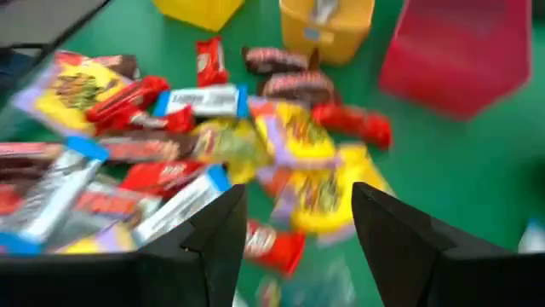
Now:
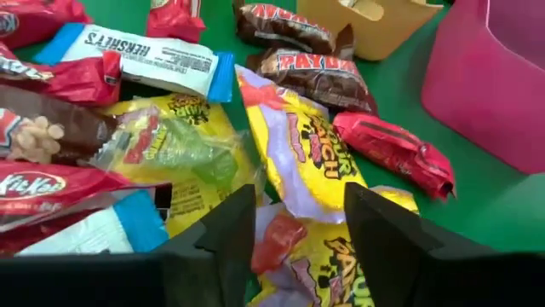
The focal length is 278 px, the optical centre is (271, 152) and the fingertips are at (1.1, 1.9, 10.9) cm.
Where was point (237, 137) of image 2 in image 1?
[253, 134]
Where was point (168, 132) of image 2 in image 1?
[221, 138]
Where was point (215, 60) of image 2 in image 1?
[237, 94]
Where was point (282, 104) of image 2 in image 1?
[274, 112]
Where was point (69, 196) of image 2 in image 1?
[187, 172]
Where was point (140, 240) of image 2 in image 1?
[221, 184]
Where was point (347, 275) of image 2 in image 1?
[315, 190]
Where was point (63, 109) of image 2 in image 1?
[176, 136]
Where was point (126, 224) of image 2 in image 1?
[214, 179]
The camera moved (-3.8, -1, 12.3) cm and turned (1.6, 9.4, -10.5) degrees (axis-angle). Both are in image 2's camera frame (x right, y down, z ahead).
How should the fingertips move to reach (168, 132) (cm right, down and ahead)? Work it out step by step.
Same point in image 1: (221, 138)
Lens distortion: small
Corrected for the turn = (221, 138) rotated by (-1.6, -9.4, 10.5) degrees = (175, 132)
Parallax in x = 175 − 168 = 7 px, too small to triangulate
Estimated depth ≈ 12.5 cm
Right of the camera = (x − centre x) × depth ÷ focal length = (168 − 271) × 12.5 ÷ 278 = -4.6 cm
Down from the camera = (y − centre y) × depth ÷ focal length = (132 − 152) × 12.5 ÷ 278 = -0.9 cm
From the fingertips = (right, down, depth) − fingertips = (-4.6, -0.9, 12.5) − (1.1, 1.9, 10.9) = (-5.7, -2.8, 1.6) cm
Would closing now pinch that exact spot? no
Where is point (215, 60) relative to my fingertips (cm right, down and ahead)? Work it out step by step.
Same point in image 1: (237, 94)
Lens distortion: small
Corrected for the turn = (237, 94) rotated by (-1.6, -9.4, 10.5) degrees = (201, 91)
Parallax in y = 91 − 60 = 31 px
Pixels from centre = 91 − 152 = -61 px
Depth = (focal length × move down − pixels from centre × move ahead) ÷ parallax = (278 × (-1) − (-61) × 12.3) ÷ 31 = (-278 − (-750.3)) ÷ 31 = 472.3 ÷ 31 = 15.2 cm
Right of the camera = (x − centre x) × depth ÷ focal length = (215 − 271) × 15.2 ÷ 278 = -3.1 cm
Down from the camera = (y − centre y) × depth ÷ focal length = (60 − 152) × 15.2 ÷ 278 = -5.0 cm
From the fingertips = (right, down, depth) − fingertips = (-3.1, -5.0, 15.2) − (1.1, 1.9, 10.9) = (-4.2, -6.9, 4.3) cm
Would closing now pinch that exact spot? no
